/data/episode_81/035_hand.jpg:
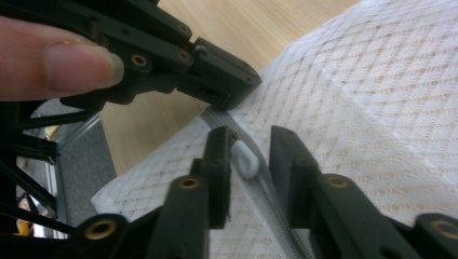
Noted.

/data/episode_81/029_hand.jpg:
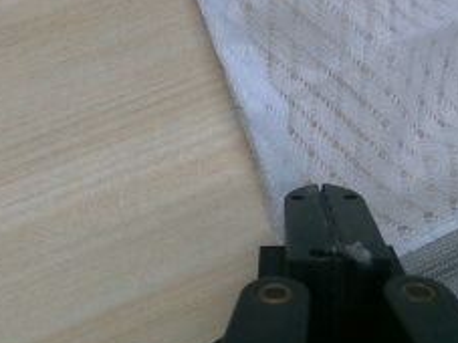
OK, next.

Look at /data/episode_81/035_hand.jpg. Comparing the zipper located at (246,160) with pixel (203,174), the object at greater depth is the zipper located at (246,160).
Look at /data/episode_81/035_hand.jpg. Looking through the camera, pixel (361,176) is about 105 millimetres away.
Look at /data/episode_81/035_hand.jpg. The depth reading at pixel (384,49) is 116 millimetres.
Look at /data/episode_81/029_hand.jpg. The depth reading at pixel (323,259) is 72 millimetres.
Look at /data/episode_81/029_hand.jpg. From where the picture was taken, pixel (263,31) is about 126 millimetres away.
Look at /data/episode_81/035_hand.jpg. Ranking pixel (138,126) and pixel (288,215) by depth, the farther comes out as pixel (138,126).
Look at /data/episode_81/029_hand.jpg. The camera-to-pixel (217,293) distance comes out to 111 millimetres.
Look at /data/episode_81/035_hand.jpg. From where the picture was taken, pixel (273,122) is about 128 millimetres away.
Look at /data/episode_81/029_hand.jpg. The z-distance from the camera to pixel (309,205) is 88 millimetres.
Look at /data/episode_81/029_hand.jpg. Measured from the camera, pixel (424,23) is 124 millimetres away.
